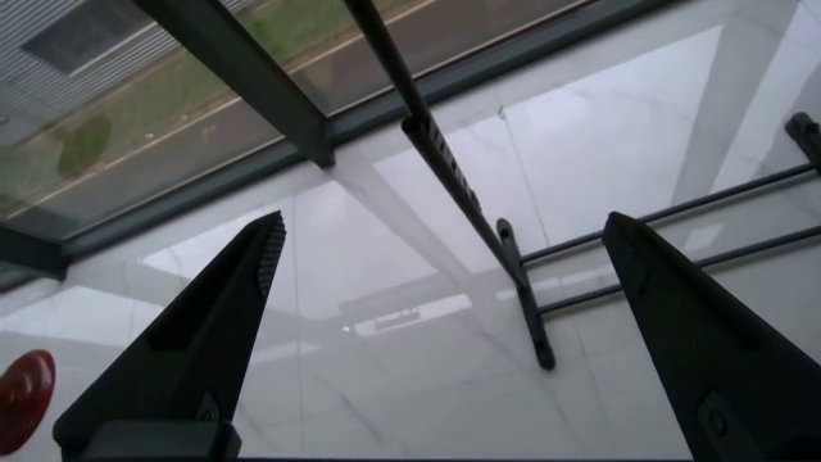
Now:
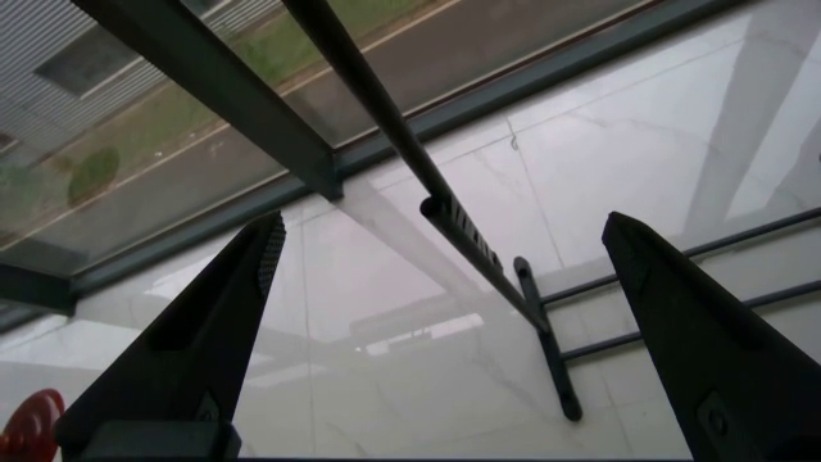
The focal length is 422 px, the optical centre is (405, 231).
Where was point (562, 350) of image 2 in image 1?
[539, 305]
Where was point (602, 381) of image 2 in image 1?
[575, 333]
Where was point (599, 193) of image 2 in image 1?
[582, 161]
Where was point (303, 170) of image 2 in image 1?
[297, 136]
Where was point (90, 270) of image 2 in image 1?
[82, 234]
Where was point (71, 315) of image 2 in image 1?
[62, 279]
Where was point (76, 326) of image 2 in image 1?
[69, 292]
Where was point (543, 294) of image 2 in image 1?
[523, 253]
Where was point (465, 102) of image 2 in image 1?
[454, 72]
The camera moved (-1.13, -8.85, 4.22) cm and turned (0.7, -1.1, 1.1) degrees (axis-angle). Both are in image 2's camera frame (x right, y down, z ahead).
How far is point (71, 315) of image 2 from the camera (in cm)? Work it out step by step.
Same point in image 1: (62, 279)
Lens distortion: small
With the camera's turn undone = (62, 279) rotated by (-0.7, 1.1, -1.1) degrees = (76, 290)
Shift in y = 290 − 315 = -25 px
Pixels from centre = 290 − 231 = 59 px
Depth = (focal length × move down − pixels from centre × move ahead) / shift = (422 × (-8.85) − 59 × 4.22) / (-25) = (-3734.7 − 248.98) / (-25) = -3983.68 / (-25) = 159.3 cm
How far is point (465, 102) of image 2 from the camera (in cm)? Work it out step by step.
Same point in image 1: (454, 72)
Lens distortion: small
With the camera's turn undone = (454, 72) rotated by (-0.7, 1.1, -1.1) degrees = (459, 77)
Shift in y = 77 − 102 = -25 px
Pixels from centre = 77 − 231 = -154 px
Depth = (focal length × move down − pixels from centre × move ahead) / shift = (422 × (-8.85) − (-154) × 4.22) / (-25) = (-3734.7 − (-649.88)) / (-25) = -3084.82 / (-25) = 123.4 cm
